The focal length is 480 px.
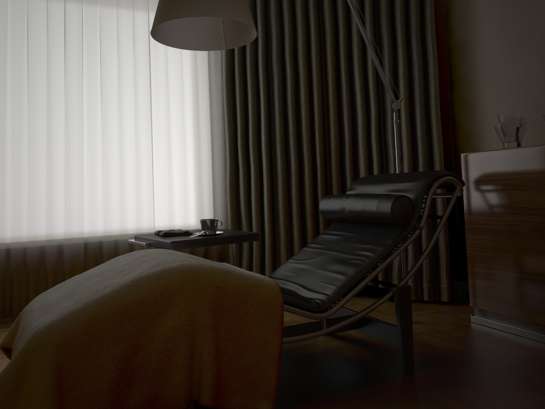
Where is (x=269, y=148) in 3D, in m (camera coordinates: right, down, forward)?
(-0.02, -0.40, 3.35)

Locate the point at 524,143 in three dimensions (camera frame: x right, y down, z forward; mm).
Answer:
(1434, -345, 2704)

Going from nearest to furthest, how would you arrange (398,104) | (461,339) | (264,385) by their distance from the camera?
(264,385)
(461,339)
(398,104)

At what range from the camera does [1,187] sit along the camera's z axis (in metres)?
2.91

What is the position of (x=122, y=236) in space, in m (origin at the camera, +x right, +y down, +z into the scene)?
(-1.00, 0.21, 3.22)

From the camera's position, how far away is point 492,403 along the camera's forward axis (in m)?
1.66

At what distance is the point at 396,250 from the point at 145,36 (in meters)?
2.37

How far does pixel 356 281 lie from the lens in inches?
73.6

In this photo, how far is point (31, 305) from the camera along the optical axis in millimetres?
1757

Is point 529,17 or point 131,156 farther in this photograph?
point 131,156

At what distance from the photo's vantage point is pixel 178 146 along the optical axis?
3.42m

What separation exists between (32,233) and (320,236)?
183 centimetres

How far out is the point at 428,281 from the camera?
9.83ft

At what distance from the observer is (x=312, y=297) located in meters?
1.89

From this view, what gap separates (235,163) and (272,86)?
24.3 inches

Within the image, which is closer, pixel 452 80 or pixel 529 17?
pixel 529 17

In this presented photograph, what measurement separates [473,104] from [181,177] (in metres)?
2.02

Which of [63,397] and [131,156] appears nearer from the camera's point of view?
[63,397]

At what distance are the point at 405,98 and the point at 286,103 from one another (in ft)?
2.71

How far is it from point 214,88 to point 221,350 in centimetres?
235

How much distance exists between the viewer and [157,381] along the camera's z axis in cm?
150

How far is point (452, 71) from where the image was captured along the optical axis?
3.12m

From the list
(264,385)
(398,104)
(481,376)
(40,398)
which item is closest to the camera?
(40,398)
